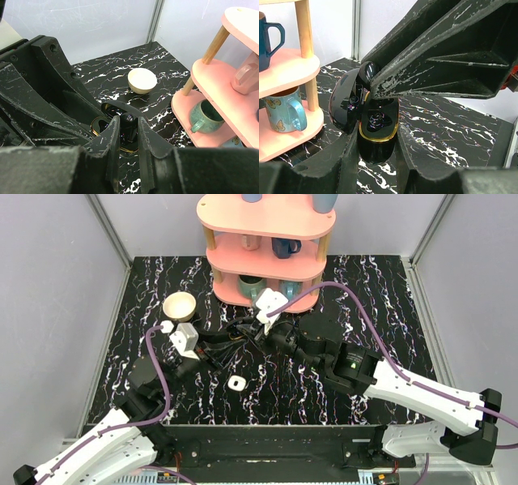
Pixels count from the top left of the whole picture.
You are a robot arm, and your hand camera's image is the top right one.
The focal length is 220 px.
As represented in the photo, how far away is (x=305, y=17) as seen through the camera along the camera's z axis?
474 millimetres

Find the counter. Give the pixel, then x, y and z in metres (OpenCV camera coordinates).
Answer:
(445, 132), at (0.169, 0.106, 0.652)

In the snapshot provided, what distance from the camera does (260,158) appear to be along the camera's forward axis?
18.34 inches

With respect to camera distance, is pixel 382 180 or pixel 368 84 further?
pixel 382 180

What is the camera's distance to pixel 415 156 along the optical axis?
0.088 meters

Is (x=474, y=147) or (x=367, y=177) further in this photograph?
(x=474, y=147)

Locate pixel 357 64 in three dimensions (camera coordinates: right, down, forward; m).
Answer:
(-0.137, -0.145, 0.960)

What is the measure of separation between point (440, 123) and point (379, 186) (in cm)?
30.0

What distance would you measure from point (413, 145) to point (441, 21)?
6.3cm

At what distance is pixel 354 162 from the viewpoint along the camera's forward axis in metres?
0.103

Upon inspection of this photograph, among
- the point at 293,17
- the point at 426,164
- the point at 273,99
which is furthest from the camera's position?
the point at 293,17

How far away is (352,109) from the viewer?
11.7cm

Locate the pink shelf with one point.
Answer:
[268,76]

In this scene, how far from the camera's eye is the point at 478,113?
2.479ft

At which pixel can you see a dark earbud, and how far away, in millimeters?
[367, 70], 129 millimeters

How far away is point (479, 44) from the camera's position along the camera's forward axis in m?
0.124

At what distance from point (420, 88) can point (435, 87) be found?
0.033 feet

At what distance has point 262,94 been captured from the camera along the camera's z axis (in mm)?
400

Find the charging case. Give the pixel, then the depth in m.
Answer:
[377,132], 0.121 m

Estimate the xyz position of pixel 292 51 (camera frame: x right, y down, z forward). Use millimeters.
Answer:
(-250, -118, 551)
